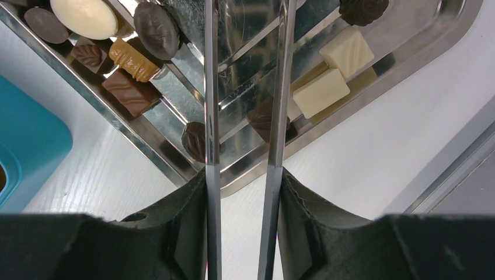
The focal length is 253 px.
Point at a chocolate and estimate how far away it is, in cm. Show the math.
Position in the image: (320, 93)
Opposite edges: (298, 107), (342, 78)
Size in the image = sqrt((342 - 298)^2 + (107 - 78)^2) = 53 px
Physical size: about 3.6 cm
Distance from the camera = focal length * physical size / size in the image = 253 * 3.6 / 53 = 17.2 cm
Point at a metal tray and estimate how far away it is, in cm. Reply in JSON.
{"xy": [245, 35], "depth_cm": 17.9}
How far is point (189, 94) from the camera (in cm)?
19.7
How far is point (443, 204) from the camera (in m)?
0.265
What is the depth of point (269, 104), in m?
0.189
